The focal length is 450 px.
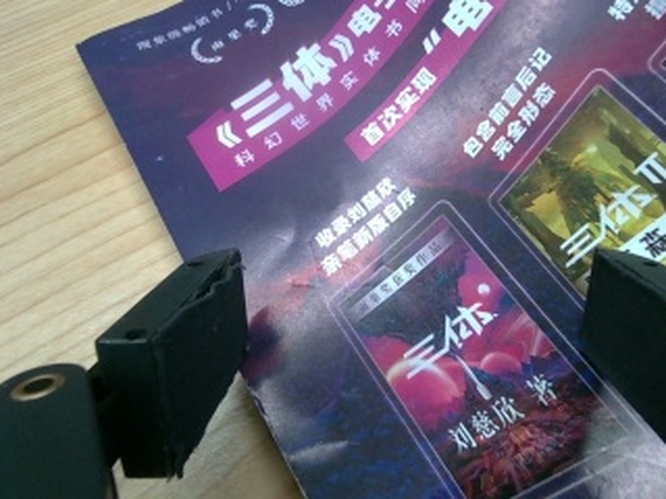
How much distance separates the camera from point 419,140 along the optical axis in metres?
0.122

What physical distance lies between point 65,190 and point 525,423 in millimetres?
137

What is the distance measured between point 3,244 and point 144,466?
0.097 meters

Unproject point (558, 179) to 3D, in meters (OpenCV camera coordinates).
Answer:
(0.057, -0.017, 0.108)

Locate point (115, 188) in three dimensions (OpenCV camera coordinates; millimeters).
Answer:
(-62, -18, 136)

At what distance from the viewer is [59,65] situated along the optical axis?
16.4 centimetres

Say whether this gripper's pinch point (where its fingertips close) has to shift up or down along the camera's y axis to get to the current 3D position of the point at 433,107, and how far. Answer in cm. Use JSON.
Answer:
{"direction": "up", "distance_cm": 4.8}

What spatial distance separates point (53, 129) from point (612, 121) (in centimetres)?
16.3

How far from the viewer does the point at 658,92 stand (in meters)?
0.107

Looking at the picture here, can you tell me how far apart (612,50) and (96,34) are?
172mm

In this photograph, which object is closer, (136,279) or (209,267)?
(209,267)

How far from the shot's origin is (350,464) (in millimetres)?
94

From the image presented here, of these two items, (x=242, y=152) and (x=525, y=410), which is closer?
(x=525, y=410)

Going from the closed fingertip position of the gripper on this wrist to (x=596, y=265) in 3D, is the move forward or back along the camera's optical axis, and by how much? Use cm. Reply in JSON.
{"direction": "back", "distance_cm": 3.2}

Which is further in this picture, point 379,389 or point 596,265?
point 379,389

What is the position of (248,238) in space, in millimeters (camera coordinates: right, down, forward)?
(-21, -3, 120)

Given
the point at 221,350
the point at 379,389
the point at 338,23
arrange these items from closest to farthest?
the point at 221,350, the point at 379,389, the point at 338,23

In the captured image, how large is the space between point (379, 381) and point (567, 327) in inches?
1.65

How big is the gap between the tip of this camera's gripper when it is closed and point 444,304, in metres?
0.011

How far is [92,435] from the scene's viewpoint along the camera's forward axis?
0.049 meters

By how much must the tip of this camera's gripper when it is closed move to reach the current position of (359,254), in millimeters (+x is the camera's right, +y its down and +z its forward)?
(-13, -6, 2)

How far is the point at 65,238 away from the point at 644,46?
0.533 feet

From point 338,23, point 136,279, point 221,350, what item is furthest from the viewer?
point 338,23

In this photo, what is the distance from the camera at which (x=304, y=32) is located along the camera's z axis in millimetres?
146

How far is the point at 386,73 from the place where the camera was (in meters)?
0.133

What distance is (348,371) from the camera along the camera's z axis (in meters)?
0.103

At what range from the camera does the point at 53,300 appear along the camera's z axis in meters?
0.120
